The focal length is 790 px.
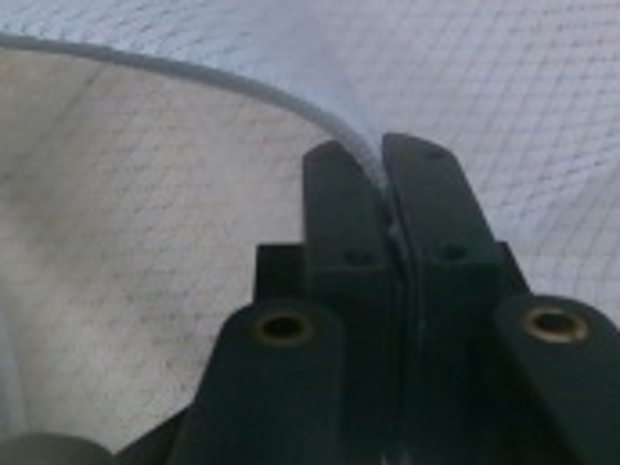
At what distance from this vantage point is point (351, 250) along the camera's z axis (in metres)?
0.084

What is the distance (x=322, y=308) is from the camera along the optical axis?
0.247 ft

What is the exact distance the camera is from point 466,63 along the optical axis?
226 millimetres

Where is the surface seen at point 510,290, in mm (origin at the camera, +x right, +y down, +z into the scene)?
(21, 6, 82)

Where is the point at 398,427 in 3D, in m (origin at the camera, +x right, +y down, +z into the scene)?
(0.009, 0.020, 0.085)

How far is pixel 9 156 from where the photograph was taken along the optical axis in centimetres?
20.2

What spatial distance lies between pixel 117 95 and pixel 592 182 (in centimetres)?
13.1

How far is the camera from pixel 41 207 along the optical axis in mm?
202

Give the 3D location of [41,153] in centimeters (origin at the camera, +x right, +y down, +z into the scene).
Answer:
(-7.0, -2.1, 20.3)

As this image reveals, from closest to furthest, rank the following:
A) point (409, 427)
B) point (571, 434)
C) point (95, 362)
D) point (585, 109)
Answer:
point (571, 434)
point (409, 427)
point (95, 362)
point (585, 109)

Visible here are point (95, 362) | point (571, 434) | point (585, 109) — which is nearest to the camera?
point (571, 434)

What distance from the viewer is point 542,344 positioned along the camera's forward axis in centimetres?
7.0

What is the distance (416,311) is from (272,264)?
17 mm

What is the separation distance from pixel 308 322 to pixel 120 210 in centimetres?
13.9

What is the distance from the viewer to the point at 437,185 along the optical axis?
3.76 inches

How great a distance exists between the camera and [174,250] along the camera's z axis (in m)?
0.201

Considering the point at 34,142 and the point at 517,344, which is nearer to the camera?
the point at 517,344

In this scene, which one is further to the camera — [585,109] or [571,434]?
[585,109]

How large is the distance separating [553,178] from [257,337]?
0.526 ft

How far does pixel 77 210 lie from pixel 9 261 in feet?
0.068

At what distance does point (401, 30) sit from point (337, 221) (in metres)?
0.153

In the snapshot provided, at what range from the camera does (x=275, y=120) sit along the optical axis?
0.207 m
